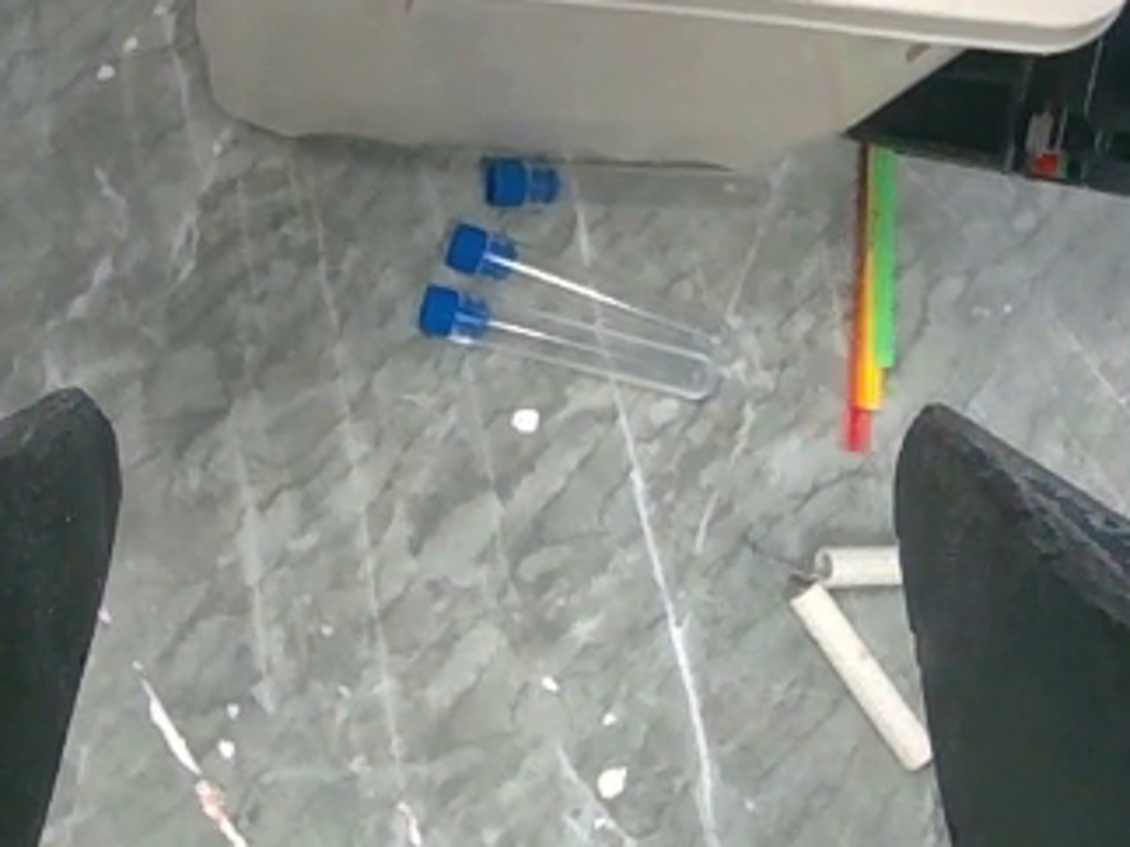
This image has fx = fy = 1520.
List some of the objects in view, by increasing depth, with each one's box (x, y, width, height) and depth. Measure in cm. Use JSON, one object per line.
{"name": "white cylinder", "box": [791, 584, 143, 186], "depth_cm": 40.3}
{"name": "test tube with blue cap", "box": [479, 158, 291, 52], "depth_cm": 42.2}
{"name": "test tube with blue cap", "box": [420, 224, 297, 178], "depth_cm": 42.2}

